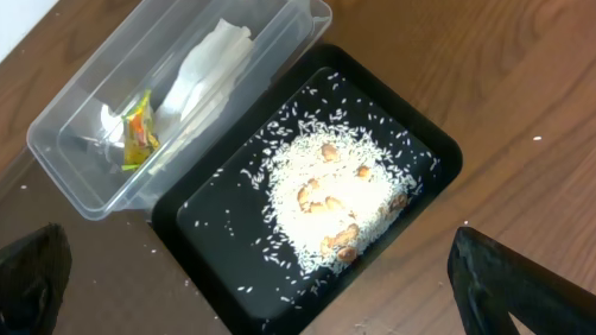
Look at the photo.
measured fingertip distance to the black tray near 214,197:
13 inches
